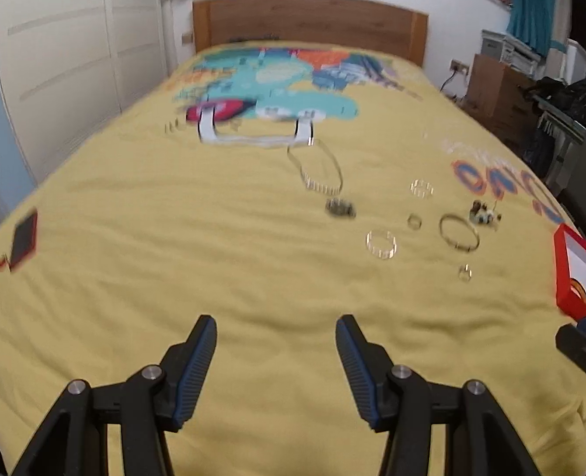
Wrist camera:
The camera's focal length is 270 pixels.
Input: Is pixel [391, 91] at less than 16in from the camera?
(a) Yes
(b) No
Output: (b)
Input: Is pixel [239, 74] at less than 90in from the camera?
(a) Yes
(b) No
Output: (a)
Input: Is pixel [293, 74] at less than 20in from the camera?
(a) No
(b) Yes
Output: (a)
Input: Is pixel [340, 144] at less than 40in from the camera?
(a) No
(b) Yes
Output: (b)
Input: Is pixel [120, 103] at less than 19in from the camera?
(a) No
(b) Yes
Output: (a)
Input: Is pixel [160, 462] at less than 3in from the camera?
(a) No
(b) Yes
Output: (b)
